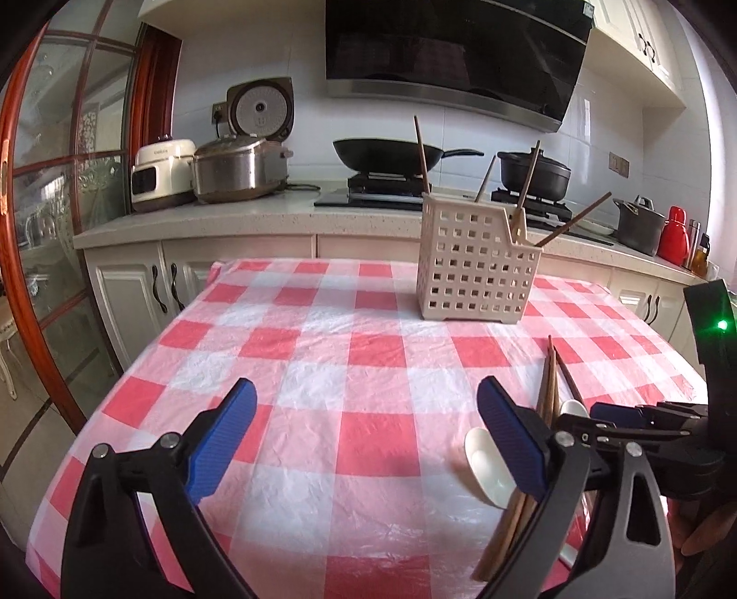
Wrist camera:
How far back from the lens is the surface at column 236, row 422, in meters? 0.091 meters
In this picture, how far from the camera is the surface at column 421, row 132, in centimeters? 91.5 centimeters
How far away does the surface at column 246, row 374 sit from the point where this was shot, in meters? 0.241 meters
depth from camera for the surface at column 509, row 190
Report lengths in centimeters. 74.0 centimeters
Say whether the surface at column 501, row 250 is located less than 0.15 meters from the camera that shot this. no
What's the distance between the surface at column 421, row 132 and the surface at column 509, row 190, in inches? 16.3 inches
